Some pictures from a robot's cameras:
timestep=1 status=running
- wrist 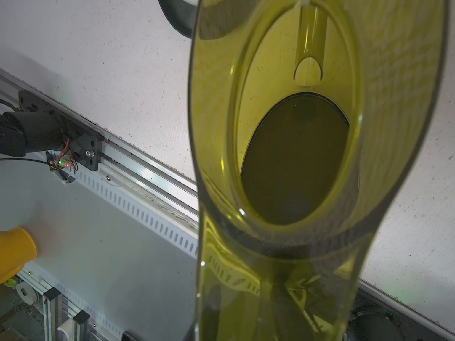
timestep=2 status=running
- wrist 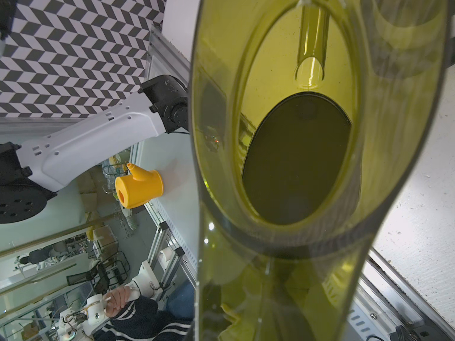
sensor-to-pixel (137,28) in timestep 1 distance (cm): 28.2
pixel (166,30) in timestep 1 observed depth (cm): 26.8
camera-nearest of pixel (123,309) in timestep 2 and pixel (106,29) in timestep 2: pixel (106,29) in timestep 2
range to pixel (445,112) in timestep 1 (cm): 19.0
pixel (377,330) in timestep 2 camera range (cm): 30.4
